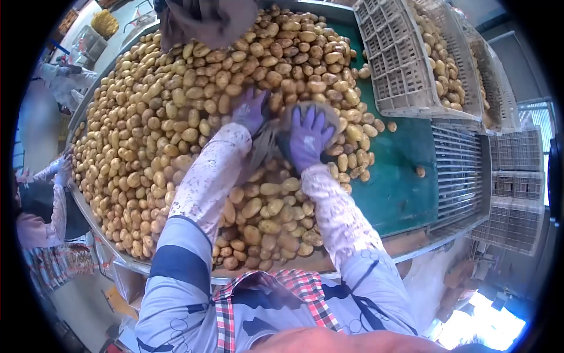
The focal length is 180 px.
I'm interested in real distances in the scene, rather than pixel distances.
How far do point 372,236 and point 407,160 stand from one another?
43.4cm

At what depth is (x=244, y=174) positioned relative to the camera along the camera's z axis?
429mm

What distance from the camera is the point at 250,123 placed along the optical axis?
377 millimetres

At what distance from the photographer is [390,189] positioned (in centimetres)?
56.1

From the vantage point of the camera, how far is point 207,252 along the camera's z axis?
0.219 metres

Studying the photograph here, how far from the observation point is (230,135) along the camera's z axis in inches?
13.40

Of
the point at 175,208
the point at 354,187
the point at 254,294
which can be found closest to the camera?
the point at 175,208

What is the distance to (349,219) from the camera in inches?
13.08

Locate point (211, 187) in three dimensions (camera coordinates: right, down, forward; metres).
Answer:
(-0.124, 0.013, 0.277)

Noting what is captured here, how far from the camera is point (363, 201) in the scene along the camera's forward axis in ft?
1.804

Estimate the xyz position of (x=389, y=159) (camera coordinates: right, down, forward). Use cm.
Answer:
(35.8, -7.2, 56.1)

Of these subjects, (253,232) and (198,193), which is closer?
(198,193)

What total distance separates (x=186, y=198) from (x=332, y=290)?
0.266 meters

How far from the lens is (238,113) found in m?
0.395

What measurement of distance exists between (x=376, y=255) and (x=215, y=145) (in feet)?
1.157

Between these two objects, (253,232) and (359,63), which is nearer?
(253,232)

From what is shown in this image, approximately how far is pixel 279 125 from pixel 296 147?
0.078 metres

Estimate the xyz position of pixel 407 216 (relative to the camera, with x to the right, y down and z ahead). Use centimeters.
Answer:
(45.0, 13.7, 55.9)

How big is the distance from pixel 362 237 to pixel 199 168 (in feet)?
1.028

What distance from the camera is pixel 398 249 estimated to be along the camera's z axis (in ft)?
1.678

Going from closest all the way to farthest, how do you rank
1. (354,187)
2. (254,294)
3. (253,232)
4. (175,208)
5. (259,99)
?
(175,208), (254,294), (259,99), (253,232), (354,187)

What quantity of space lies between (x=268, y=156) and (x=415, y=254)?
0.592m

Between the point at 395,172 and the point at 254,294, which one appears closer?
the point at 254,294
